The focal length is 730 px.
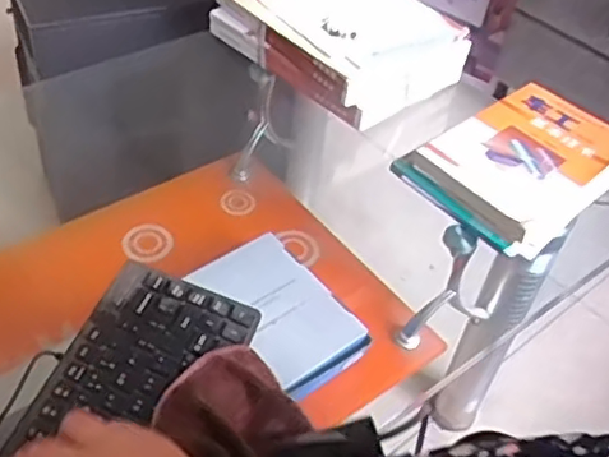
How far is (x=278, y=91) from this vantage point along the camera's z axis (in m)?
1.022

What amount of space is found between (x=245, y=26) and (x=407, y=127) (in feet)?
0.863

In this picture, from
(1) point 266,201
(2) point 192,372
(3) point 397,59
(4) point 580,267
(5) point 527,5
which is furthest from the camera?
(5) point 527,5

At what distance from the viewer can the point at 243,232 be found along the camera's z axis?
0.981 metres

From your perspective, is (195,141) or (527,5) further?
(527,5)

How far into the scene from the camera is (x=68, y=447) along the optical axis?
1.412ft

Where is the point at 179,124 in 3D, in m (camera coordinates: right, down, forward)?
(-0.192, -0.159, 1.107)

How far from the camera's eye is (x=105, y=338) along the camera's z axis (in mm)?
576

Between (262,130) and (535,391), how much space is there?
575 mm

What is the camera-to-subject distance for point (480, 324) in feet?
3.029

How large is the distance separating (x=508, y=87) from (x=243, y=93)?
30.51 inches

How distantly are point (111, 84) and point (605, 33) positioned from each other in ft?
3.073

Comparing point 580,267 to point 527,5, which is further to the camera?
point 527,5

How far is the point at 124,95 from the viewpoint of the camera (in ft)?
3.539

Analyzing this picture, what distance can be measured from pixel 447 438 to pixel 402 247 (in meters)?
0.363

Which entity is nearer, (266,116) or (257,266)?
(257,266)

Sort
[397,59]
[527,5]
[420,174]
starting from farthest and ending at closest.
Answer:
[527,5]
[397,59]
[420,174]

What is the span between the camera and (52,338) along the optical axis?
79.4 centimetres

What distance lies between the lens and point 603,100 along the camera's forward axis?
1478 millimetres

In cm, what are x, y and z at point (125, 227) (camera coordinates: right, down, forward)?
(-23.4, -0.1, 94.8)

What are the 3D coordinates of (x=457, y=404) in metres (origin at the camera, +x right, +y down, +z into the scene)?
(0.224, 0.257, 1.082)

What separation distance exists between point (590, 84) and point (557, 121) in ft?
2.402

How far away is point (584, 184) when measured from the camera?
79.0cm
